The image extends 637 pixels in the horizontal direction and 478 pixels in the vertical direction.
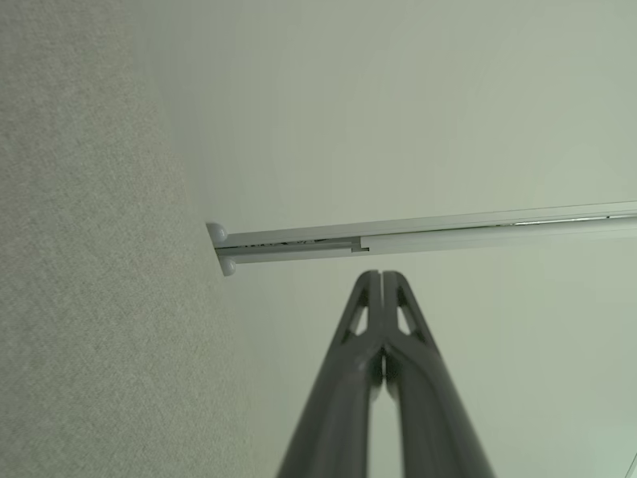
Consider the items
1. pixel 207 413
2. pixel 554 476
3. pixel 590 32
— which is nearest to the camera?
pixel 207 413

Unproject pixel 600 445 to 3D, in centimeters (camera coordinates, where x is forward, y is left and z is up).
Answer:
(101.2, -84.0, -62.4)

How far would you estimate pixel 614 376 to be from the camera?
87.7cm

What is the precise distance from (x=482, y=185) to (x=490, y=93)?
163 mm

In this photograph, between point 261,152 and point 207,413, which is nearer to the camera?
point 207,413

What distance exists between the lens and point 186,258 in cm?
35.3

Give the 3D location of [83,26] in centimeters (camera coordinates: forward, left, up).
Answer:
(26.1, 13.8, 12.7)

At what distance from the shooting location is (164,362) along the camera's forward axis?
0.956 feet

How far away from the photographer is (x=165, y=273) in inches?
12.34

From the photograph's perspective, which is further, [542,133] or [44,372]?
[542,133]

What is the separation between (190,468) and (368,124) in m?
0.55

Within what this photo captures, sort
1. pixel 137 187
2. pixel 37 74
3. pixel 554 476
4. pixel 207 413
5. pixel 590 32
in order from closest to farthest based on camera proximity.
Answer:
pixel 37 74 < pixel 137 187 < pixel 207 413 < pixel 590 32 < pixel 554 476

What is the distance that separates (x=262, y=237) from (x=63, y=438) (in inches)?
23.68

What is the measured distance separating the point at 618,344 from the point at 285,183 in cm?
86.6

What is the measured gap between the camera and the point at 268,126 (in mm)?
689

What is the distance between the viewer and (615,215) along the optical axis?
2.241 feet

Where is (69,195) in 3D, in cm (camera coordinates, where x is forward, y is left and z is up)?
(22.9, 12.8, 2.2)

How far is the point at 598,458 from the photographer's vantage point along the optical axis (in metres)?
1.04

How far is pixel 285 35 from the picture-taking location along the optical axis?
62.2cm

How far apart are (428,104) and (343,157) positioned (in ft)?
0.56

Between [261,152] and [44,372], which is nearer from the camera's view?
[44,372]

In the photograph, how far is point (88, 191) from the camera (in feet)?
0.80

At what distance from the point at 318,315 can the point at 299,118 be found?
416 millimetres
